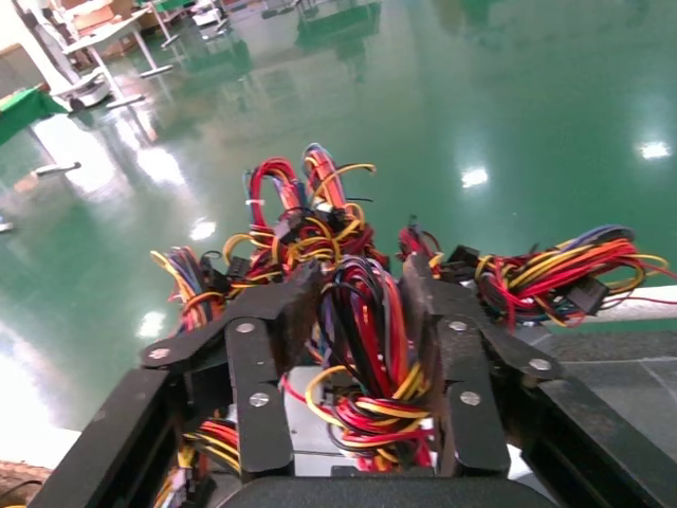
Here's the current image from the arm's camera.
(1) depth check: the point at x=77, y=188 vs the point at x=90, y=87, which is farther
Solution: The point at x=90, y=87 is farther.
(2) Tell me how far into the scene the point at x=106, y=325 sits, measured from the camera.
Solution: 2.16 m from the camera.
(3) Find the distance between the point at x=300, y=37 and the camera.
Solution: About 4.97 m.
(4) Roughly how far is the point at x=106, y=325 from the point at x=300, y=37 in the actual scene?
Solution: roughly 3.93 m
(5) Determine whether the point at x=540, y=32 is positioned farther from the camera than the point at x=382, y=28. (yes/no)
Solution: no
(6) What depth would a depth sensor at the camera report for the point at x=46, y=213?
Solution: Somewhere near 3.43 m.
